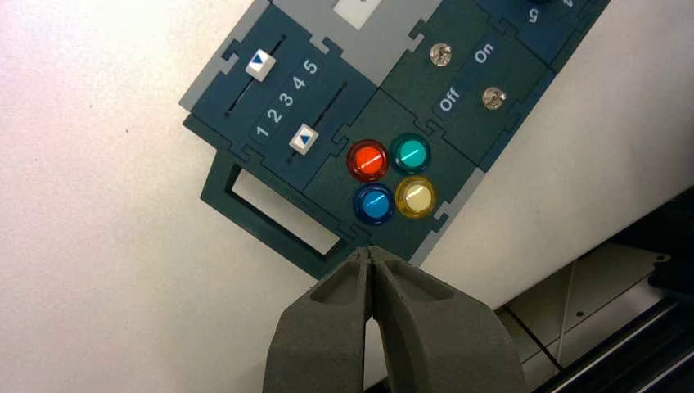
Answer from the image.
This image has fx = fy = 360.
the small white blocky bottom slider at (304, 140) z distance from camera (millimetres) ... 260
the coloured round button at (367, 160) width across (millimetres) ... 32
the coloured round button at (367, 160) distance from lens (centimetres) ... 26.3
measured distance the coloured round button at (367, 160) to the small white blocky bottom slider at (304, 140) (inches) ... 1.9
